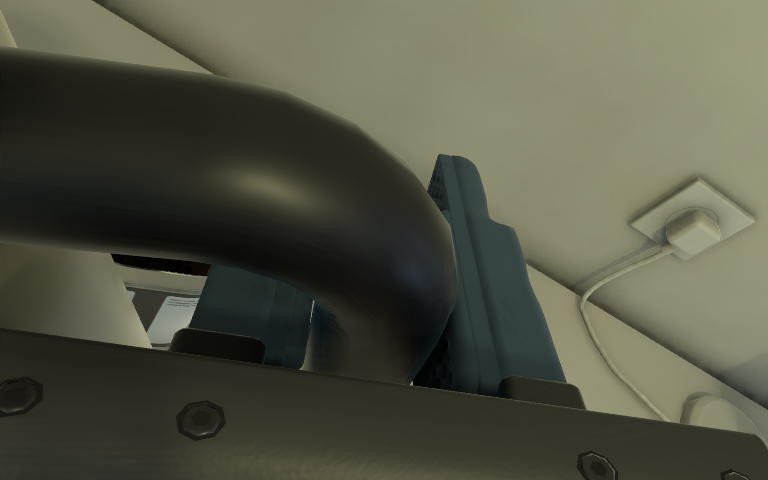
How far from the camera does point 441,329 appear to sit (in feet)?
0.313

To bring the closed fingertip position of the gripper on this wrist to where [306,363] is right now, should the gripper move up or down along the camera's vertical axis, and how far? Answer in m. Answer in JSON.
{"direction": "down", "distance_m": 0.038}

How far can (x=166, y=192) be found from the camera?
0.065 m

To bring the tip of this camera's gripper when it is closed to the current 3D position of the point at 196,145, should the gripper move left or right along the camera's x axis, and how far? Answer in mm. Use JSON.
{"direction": "left", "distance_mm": 17}

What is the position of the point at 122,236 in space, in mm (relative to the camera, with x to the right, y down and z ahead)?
(-30, 0, 68)

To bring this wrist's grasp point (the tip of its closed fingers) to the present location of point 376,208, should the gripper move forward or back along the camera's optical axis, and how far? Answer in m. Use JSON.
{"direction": "back", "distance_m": 0.080}

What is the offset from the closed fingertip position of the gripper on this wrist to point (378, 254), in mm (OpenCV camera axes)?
(3, 15, -78)

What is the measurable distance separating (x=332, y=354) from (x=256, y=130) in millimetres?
48

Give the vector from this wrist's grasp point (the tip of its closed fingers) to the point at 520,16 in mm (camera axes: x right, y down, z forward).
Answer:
(119, -177, 345)

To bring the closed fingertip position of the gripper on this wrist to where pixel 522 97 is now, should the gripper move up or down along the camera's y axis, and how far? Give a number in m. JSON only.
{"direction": "up", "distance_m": 0.121}

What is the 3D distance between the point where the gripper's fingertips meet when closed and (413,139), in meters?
0.474

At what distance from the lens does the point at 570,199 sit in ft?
2.070

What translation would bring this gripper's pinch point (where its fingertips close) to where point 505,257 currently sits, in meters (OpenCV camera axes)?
(0.027, 0.017, -0.040)

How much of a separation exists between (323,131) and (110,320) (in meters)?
0.091

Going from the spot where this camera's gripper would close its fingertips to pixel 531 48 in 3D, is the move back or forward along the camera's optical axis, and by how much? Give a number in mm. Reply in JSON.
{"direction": "forward", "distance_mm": 364}

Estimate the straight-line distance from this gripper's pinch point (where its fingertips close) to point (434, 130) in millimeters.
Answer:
464

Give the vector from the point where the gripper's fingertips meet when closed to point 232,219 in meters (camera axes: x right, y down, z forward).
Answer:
(-0.014, 0.011, -0.086)

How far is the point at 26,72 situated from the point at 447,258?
0.057 m

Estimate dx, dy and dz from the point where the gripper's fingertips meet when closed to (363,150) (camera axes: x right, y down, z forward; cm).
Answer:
(0.1, 0.2, -7.9)

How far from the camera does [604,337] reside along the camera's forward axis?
2.306 feet
